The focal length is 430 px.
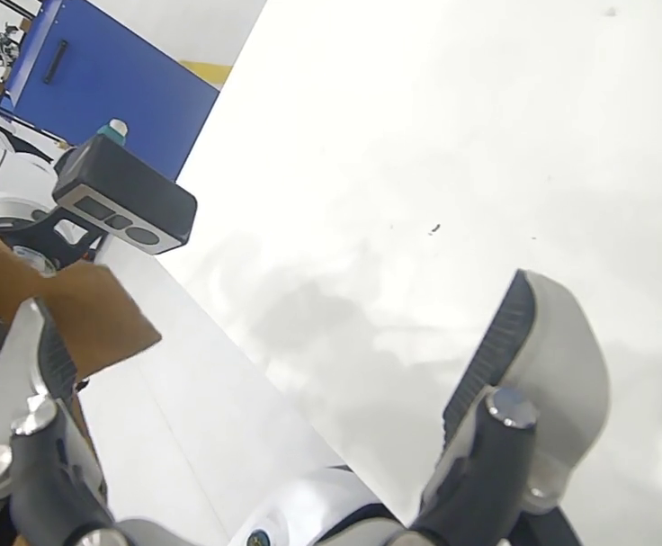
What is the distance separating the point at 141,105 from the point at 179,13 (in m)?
1.719

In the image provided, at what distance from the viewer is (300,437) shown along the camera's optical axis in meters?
1.183

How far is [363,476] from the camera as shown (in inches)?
14.18

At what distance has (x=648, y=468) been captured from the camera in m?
0.270

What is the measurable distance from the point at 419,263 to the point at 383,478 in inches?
7.01

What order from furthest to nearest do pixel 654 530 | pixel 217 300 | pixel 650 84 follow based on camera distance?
pixel 217 300 > pixel 650 84 > pixel 654 530

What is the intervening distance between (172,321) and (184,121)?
2.573 ft

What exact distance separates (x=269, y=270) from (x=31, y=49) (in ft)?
4.570

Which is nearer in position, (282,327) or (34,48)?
(282,327)

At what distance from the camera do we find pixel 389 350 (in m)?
0.382

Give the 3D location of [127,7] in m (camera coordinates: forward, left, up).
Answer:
(3.418, 1.713, 2.333)

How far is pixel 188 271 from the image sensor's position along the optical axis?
1.922 ft

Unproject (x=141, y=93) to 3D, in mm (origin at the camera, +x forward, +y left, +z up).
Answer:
(1349, 613, 611)

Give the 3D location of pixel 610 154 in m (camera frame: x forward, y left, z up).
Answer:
(0.332, -0.194, 0.084)

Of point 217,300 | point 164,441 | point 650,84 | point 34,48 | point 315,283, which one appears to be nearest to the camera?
point 650,84

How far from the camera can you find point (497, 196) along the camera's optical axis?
370 mm

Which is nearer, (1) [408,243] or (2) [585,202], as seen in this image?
(2) [585,202]

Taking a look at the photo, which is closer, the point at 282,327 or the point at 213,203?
the point at 282,327

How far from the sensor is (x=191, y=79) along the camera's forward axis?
1.474m

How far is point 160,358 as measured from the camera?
165.8 cm

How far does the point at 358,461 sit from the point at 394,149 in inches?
11.45

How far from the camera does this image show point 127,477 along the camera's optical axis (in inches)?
60.42

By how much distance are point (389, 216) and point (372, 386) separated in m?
0.156
